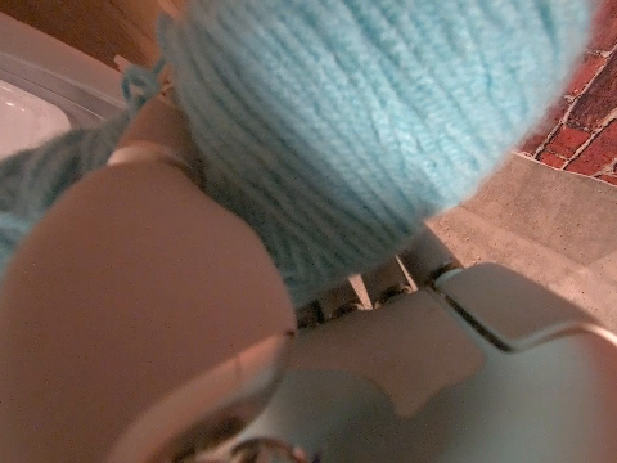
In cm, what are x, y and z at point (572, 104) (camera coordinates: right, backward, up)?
(52.8, -52.7, 23.2)

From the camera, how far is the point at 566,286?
626mm

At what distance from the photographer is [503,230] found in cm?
69.0

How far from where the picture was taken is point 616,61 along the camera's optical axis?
431 millimetres

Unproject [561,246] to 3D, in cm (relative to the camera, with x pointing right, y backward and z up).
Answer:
(62.3, -64.4, -3.3)

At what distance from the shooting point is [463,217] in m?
0.725

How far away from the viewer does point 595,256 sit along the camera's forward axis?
2.026 ft

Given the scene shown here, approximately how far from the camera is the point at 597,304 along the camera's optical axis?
600 mm

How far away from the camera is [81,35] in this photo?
0.305m

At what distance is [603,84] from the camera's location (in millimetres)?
469

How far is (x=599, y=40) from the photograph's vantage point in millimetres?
426

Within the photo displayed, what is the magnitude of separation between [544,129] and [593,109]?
0.320ft

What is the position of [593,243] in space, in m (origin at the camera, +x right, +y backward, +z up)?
(0.688, -0.624, -0.027)
